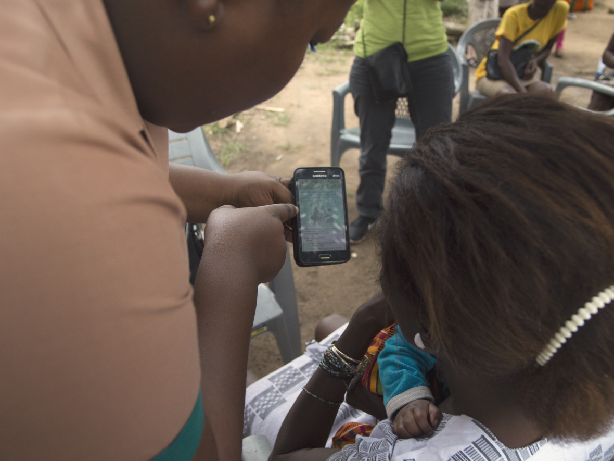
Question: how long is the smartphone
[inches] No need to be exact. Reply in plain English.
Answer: In real life, the smartphone is about 6 in long.

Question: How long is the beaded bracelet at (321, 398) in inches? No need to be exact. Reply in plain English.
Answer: From one end to the other, the beaded bracelet at (321, 398) is roughly 2 in.

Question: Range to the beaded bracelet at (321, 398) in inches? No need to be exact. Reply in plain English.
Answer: The camera sees the beaded bracelet at (321, 398) at a depth of 37 in.

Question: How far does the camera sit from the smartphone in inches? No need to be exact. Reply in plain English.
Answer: In camera coordinates, the smartphone has a depth of 41 in.

